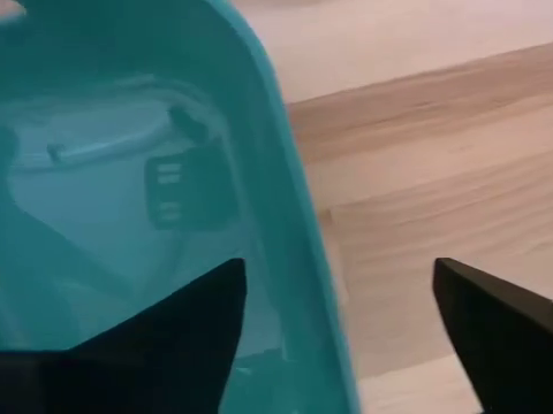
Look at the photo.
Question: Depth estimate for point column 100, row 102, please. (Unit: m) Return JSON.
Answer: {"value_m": 0.148}

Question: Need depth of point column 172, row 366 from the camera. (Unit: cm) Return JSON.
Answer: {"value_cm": 7.0}

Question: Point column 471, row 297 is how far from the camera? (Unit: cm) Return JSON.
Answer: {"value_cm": 8.2}

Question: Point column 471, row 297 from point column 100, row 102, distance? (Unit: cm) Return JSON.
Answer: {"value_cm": 14.4}

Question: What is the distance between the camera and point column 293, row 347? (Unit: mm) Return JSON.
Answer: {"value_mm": 181}

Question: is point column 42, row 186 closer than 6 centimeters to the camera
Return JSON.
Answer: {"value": false}

